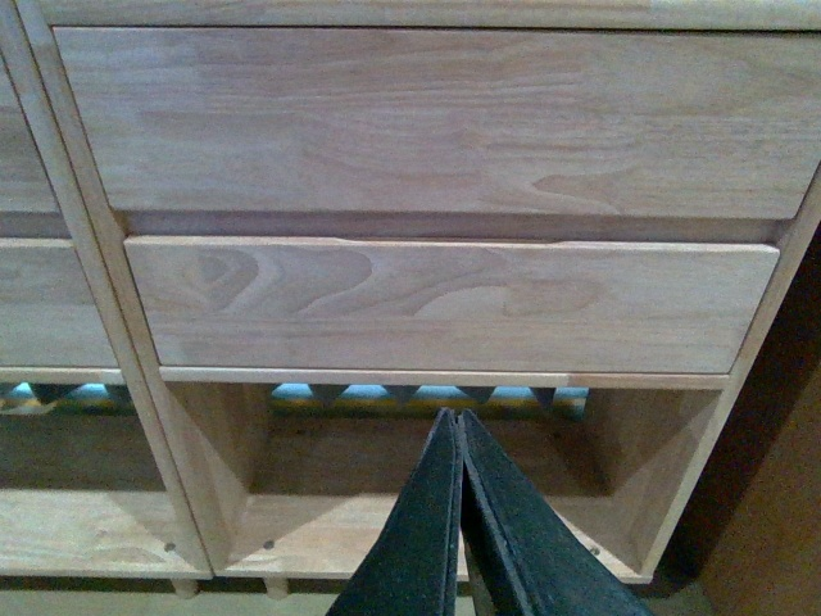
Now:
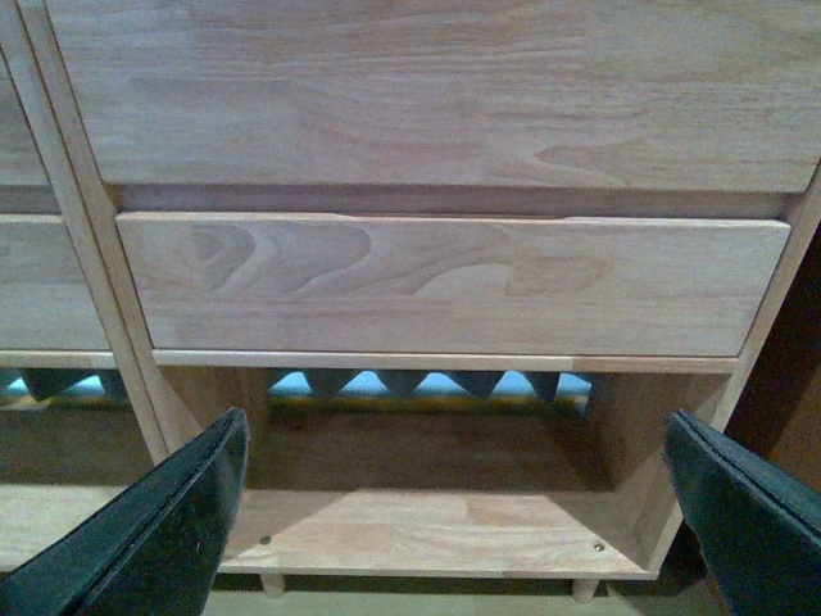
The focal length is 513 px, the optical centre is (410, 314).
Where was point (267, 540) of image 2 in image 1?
[270, 545]
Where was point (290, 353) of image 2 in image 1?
[293, 370]
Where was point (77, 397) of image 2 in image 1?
[82, 400]
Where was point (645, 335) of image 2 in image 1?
[639, 353]
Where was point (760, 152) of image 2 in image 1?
[750, 181]
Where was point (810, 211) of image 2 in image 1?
[798, 236]
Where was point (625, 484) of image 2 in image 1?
[620, 490]
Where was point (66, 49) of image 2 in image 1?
[76, 84]
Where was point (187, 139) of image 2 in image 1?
[193, 168]
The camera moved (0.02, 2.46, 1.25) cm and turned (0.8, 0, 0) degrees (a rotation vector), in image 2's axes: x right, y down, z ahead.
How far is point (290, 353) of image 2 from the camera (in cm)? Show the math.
In image 1: (293, 370)
Lens distortion: small
Corrected for the turn = (293, 370) rotated by (-0.8, 0, 0) degrees = (293, 377)
Disparity in y = 377 - 353 = 24 px
Pixels from centre = 377 - 314 = 63 px
Depth = (focal length · move down - pixels from centre · move ahead) / disparity = (513 · 2.46 - 63 · 1.25) / 24 = (1261.98 - 78.75) / 24 = 1183.23 / 24 = 49.3 cm
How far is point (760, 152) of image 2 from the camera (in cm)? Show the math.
In image 1: (750, 181)
Lens distortion: small
Corrected for the turn = (750, 181) rotated by (-0.8, 0, 0) degrees = (749, 189)
Disparity in y = 189 - 152 = 37 px
Pixels from centre = 189 - 314 = -125 px
Depth = (focal length · move down - pixels from centre · move ahead) / disparity = (513 · 2.46 - (-125) · 1.25) / 37 = (1261.98 - (-156.25)) / 37 = 1418.23 / 37 = 38.3 cm
